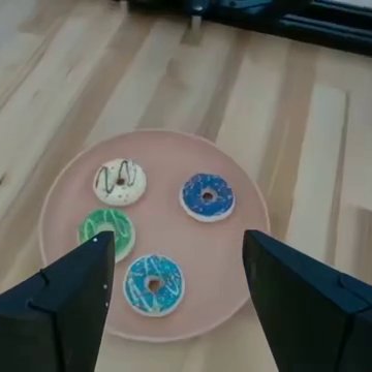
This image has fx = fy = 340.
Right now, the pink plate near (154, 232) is 19cm from the gripper tips.
